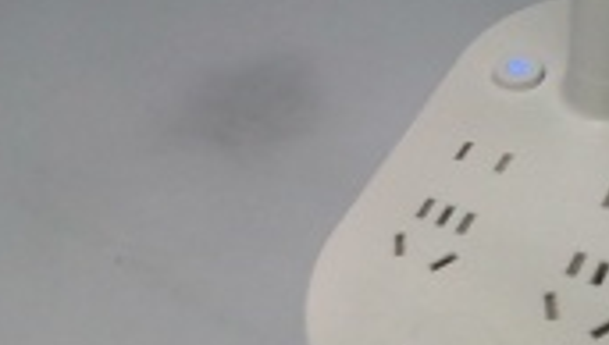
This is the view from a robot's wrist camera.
The lit button located at (x=514, y=72) and pixel (x=219, y=51): which is further from the camera? pixel (x=219, y=51)
Depth of pixel (x=511, y=321) from the viewer? Give it in centimetres. approx. 20.1 centimetres
Pixel (x=511, y=321) to the lit button located at (x=514, y=72), how far? Give it in centimetres. approx. 8.8 centimetres
What's the distance from my viewpoint to pixel (x=172, y=236)? Give it in centimetres. approx. 28.2 centimetres
Hey, which is nearer the camera, pixel (x=582, y=126) or pixel (x=293, y=193)? pixel (x=582, y=126)
Estimate the camera's range to pixel (x=129, y=55). Give it in centimetres. approx. 35.7 centimetres
Say the depth of pixel (x=503, y=307). Give it in centimetres. approx. 20.4 centimetres
what's the real distance pixel (x=219, y=51) to pixel (x=582, y=126)
Give it in centimetres. approx. 16.6 centimetres
